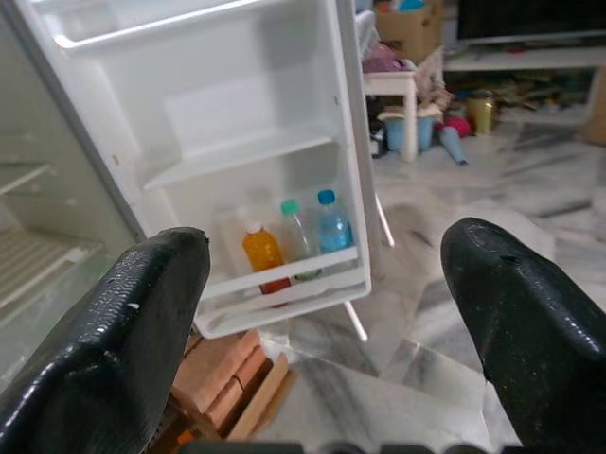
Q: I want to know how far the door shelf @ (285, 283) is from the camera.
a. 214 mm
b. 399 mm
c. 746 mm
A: c.
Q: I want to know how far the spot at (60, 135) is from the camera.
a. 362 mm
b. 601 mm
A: b.
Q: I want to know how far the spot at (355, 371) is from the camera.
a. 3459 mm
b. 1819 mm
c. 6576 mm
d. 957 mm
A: d.
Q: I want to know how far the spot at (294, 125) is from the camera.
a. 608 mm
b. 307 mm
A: a.
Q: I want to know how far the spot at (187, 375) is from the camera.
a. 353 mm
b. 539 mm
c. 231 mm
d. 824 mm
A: d.
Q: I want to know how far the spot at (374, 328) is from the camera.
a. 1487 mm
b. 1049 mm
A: b.
